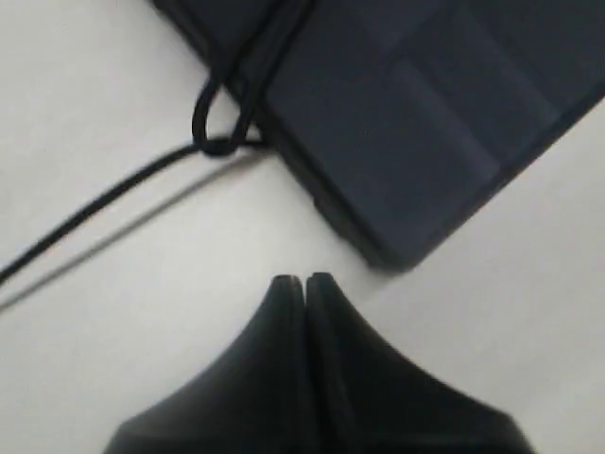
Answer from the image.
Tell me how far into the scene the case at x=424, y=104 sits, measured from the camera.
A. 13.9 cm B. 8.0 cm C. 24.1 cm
C

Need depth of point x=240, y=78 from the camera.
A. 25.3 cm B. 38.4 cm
A

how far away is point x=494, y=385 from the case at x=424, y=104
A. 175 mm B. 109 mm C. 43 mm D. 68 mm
A

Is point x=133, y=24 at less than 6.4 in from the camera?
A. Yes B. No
B

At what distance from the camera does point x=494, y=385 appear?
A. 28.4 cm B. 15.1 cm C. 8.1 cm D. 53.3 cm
A

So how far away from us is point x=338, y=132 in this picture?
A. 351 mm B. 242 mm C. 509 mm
B

